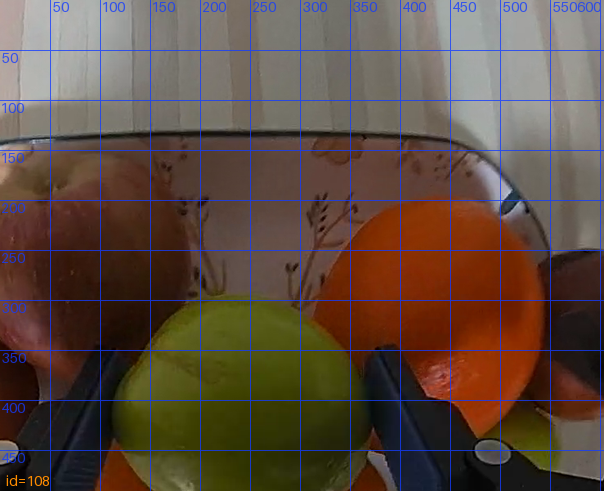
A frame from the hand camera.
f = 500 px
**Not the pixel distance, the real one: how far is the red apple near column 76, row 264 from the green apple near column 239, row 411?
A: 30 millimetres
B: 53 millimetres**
B

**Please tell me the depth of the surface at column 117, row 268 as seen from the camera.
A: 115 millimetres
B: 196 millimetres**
A

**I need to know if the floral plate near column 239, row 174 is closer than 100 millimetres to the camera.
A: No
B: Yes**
A

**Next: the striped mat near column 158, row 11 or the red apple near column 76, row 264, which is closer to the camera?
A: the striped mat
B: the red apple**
B

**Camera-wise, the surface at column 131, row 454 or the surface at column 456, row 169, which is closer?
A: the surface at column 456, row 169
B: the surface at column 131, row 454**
B

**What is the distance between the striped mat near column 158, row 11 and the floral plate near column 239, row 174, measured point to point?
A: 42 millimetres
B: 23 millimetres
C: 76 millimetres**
C

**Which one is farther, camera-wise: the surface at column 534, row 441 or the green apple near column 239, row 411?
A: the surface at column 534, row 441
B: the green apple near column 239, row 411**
A

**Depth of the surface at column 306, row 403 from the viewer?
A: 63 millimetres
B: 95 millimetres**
B

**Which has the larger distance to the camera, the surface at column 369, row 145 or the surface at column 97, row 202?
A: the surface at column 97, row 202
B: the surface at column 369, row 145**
B

